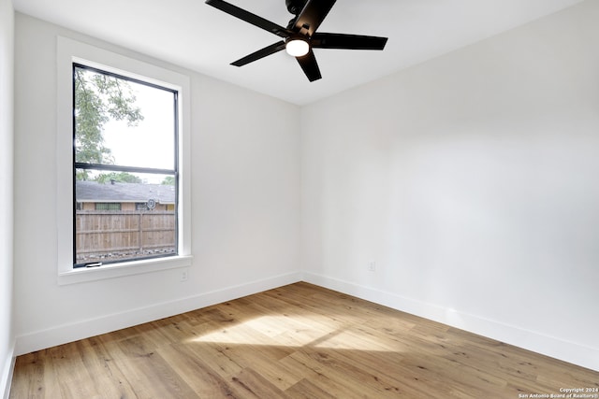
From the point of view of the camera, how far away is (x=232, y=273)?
3.62 meters

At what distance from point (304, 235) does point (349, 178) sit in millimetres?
1189

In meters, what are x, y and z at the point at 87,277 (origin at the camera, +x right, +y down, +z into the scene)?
(-1.87, 0.69, 2.53)

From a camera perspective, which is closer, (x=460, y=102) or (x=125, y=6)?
(x=125, y=6)

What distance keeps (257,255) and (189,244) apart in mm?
992

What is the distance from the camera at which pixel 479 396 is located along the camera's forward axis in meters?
1.83

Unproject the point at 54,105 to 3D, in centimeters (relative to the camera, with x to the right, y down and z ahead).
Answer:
(-205, -79, 240)

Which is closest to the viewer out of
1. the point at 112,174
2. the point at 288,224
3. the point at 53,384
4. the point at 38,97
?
the point at 53,384

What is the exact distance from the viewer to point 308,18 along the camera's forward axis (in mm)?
1721

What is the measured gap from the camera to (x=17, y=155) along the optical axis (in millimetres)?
2240

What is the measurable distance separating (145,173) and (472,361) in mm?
3398

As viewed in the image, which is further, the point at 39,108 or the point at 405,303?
the point at 405,303

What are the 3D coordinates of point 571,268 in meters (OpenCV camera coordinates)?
(2.09, 0.53, 2.20)

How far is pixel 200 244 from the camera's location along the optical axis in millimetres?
3314

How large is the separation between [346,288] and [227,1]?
332 cm

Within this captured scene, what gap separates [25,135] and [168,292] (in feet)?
6.10

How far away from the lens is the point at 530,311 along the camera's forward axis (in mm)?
2383

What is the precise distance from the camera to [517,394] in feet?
6.06

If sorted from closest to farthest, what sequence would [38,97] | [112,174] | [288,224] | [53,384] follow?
[53,384], [38,97], [112,174], [288,224]

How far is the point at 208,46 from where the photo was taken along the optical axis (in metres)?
2.74

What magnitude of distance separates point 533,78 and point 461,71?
591mm

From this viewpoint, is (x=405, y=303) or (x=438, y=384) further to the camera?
(x=405, y=303)

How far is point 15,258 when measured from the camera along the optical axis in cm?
222
